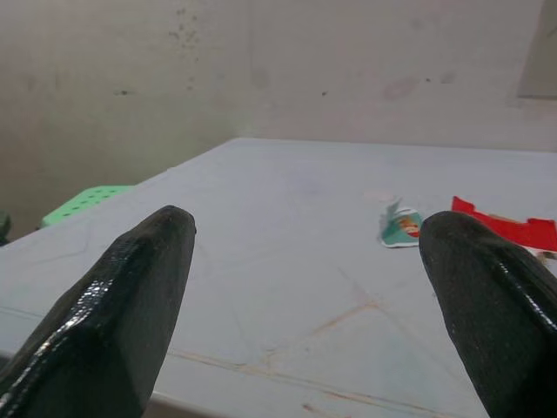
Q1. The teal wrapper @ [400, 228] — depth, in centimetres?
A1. Approximately 41.5 centimetres.

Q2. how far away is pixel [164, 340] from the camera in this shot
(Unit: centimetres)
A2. Looks like 8.0 centimetres.

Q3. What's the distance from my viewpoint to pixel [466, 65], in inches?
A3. Maybe 34.3 inches.

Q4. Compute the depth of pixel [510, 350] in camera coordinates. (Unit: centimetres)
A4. 6.5 centimetres from the camera.

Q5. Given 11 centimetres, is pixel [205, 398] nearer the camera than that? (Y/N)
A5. N.

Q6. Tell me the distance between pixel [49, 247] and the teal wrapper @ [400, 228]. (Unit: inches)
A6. I'd say 15.6 inches.

